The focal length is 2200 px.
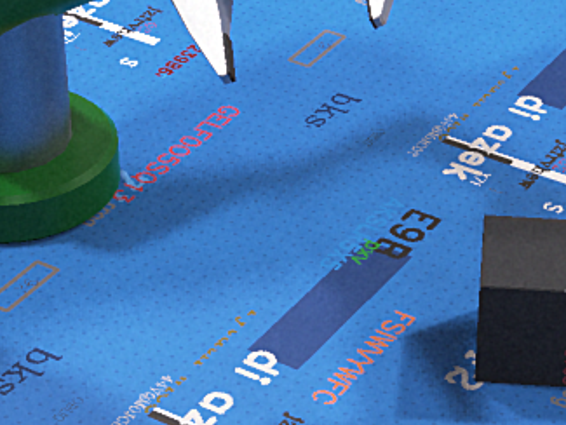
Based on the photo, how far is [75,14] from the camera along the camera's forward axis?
1584 mm

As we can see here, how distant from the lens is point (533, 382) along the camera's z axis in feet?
4.046

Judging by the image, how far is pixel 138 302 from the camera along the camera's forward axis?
1.303m

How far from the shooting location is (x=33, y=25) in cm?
130.6

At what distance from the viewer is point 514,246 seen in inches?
48.40

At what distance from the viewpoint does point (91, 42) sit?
5.090 feet

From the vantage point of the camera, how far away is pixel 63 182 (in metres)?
1.345
